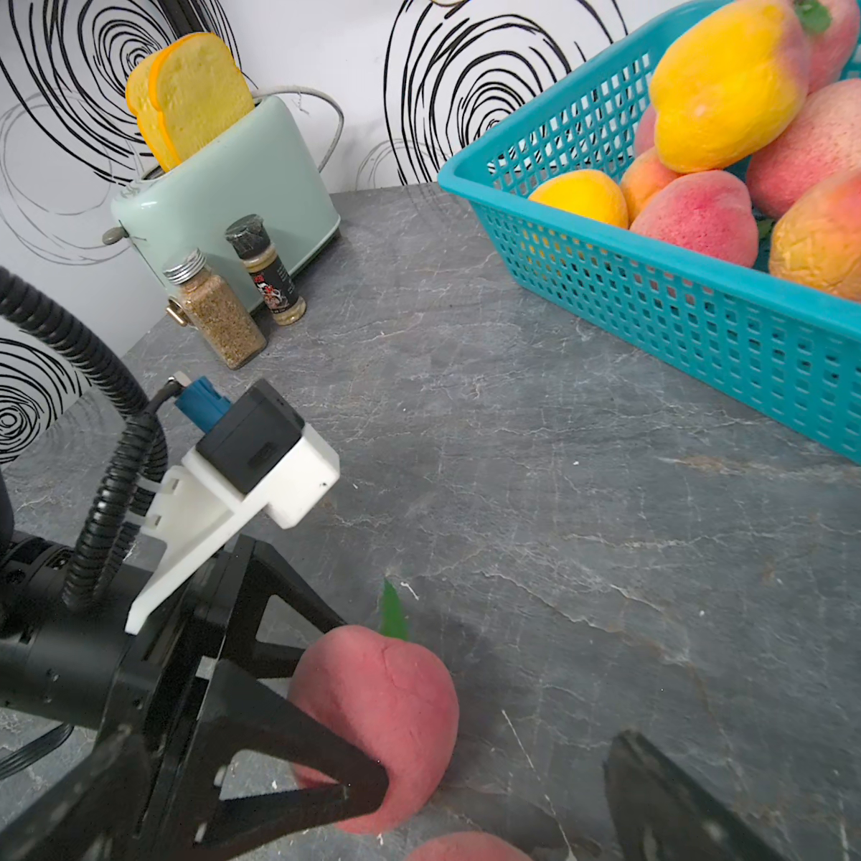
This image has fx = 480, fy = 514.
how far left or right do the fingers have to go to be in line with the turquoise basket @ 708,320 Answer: The left/right displacement of the turquoise basket @ 708,320 relative to the tool tip is 16.3 centimetres to the right.
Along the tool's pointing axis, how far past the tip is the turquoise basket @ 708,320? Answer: Only counting the approach direction, the turquoise basket @ 708,320 is forward of the fingertip plane by 17.4 centimetres.
